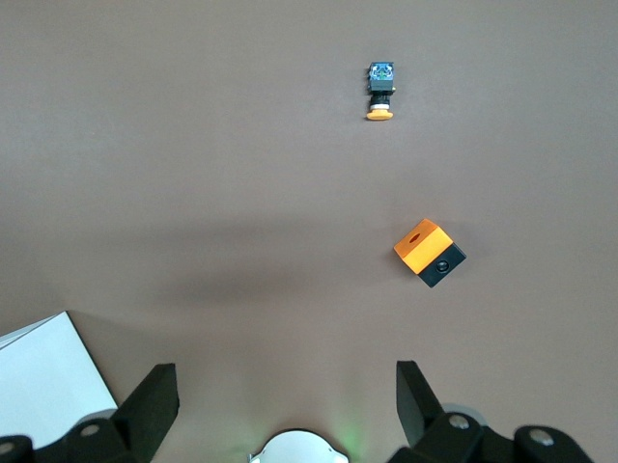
the spot at pixel <0, 147> depth value ... 60.8 cm
the spot at pixel <526, 19> to the spot at pixel <532, 351> straight line ... 53.8 cm
the spot at pixel <167, 61> depth ... 57.2 cm
depth at the spot at pixel <493, 186> ... 59.5 cm
sensor-to-spot at pixel <532, 351> distance ... 65.1 cm
camera depth of the spot at pixel <195, 292> ... 64.9 cm
